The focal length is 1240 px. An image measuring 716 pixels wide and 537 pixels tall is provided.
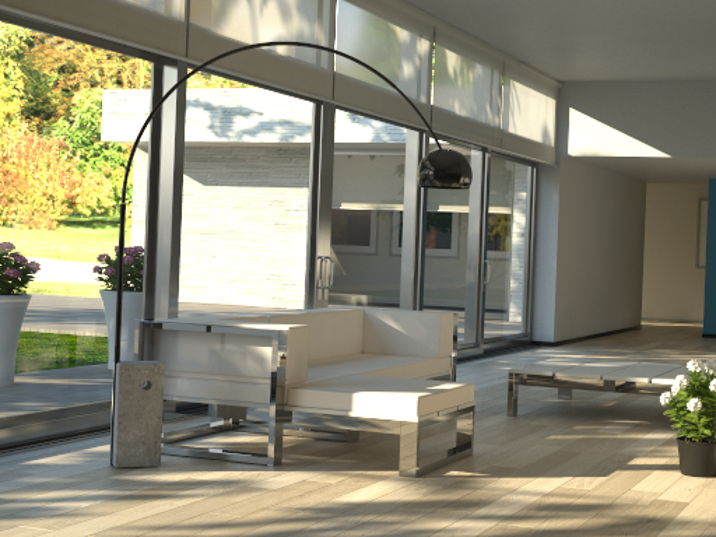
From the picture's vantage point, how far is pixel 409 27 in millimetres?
10113

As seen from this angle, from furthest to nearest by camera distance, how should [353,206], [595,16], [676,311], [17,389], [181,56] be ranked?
[676,311]
[595,16]
[353,206]
[181,56]
[17,389]

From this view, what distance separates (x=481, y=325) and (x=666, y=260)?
9317mm

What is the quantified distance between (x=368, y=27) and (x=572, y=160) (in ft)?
18.8

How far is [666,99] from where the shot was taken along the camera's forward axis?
534 inches

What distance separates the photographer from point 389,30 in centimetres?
976

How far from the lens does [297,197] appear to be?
865cm

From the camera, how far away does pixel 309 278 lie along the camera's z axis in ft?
29.0

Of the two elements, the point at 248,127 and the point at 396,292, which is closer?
the point at 248,127

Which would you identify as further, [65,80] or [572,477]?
[65,80]

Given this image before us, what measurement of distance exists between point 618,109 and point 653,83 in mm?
489

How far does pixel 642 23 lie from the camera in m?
10.3

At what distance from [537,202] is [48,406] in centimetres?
864

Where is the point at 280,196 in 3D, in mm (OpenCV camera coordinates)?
(-516, -486, 8431)

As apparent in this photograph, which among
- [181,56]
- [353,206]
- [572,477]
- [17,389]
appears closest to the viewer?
[572,477]

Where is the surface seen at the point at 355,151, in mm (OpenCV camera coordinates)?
(-11, -889, 9466)

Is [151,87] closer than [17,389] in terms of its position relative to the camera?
No

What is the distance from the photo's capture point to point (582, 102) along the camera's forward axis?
45.9 ft

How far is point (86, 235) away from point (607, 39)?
6146 mm

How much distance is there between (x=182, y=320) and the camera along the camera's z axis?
6245mm

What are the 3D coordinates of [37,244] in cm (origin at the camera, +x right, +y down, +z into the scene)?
(-160, -12, 638)

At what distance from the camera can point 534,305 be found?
14.2 m

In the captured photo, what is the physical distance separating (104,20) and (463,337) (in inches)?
248
